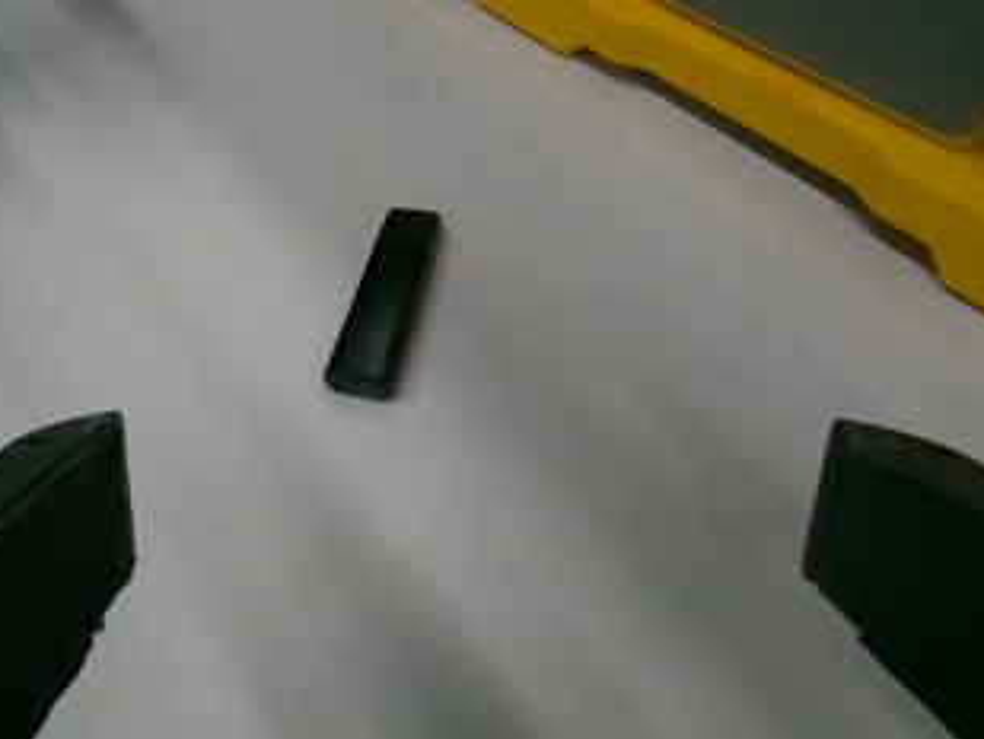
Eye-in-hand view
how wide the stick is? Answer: 1.7 centimetres or so.
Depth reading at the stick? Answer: The camera is 18.3 centimetres from the stick.
